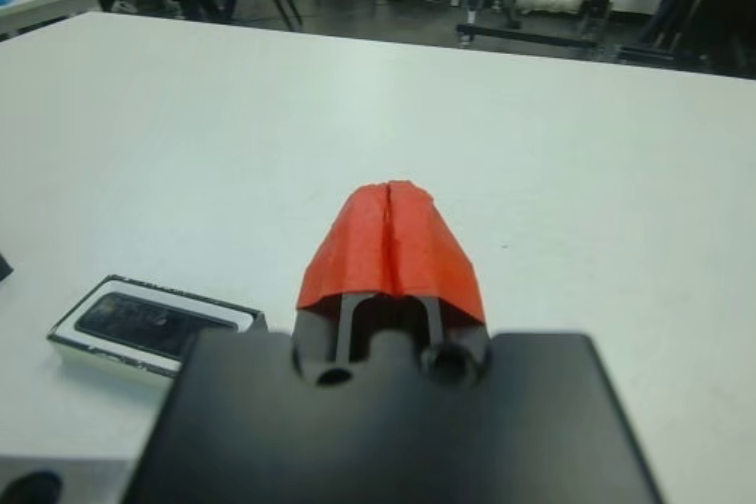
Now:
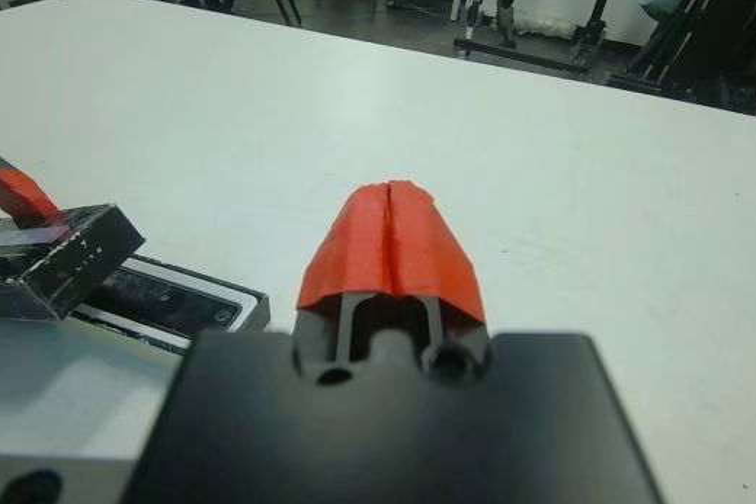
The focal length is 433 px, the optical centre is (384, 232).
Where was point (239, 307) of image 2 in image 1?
[235, 326]
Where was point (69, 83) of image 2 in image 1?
[68, 109]
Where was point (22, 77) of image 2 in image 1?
[23, 107]
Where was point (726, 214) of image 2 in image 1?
[741, 189]
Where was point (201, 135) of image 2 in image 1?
[197, 151]
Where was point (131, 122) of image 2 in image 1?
[129, 143]
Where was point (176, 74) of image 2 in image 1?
[172, 91]
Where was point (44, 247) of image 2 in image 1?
moved
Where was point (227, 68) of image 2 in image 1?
[222, 80]
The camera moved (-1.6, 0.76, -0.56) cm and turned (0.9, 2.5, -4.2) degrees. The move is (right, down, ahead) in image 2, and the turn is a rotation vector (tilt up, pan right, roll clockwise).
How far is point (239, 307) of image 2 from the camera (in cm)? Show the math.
Same point in image 1: (235, 326)
Lens distortion: small
With the camera's turn undone = (235, 326) rotated by (-0.9, -2.5, 4.2) degrees = (206, 323)
Shift in x = 206 - 239 = -33 px
Pixels from centre = 206 - 384 = -178 px
Depth = (focal length * move right - pixels from centre * move ahead) / shift = (433 * (-1.6) - (-178) * (-0.56)) / (-33) = (-692.8 - 99.68) / (-33) = -792.48 / (-33) = 24.0 cm
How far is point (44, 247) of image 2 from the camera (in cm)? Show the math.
Same point in image 1: it moved, so can't triangulate
Depth ~ 20.0 cm
